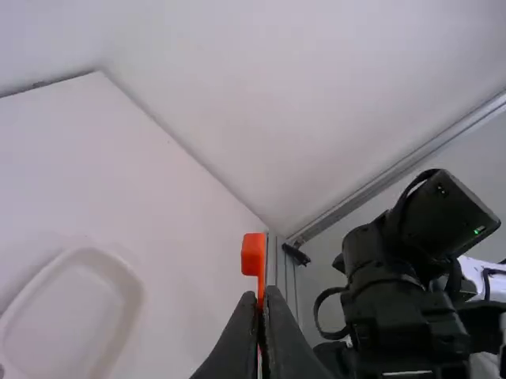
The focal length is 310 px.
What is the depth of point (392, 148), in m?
0.917
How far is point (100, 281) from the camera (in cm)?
47.2
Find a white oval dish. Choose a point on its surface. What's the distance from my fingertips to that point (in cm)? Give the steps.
Where the fingertips would meet: at (261, 304), depth: about 9.5 cm
White oval dish: at (72, 303), depth: about 42.1 cm
Forward = object depth - fingertip depth = 42.1 - 9.5 = 32.6 cm
Right of the fingertips: about -25.9 cm
Down from the fingertips: about 11.9 cm
Total distance = sqrt(forward^2 + right^2 + down^2) = sqrt(32.6^2 + (-25.9)^2 + 11.9^2) = 43.3 cm
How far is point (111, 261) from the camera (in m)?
0.474
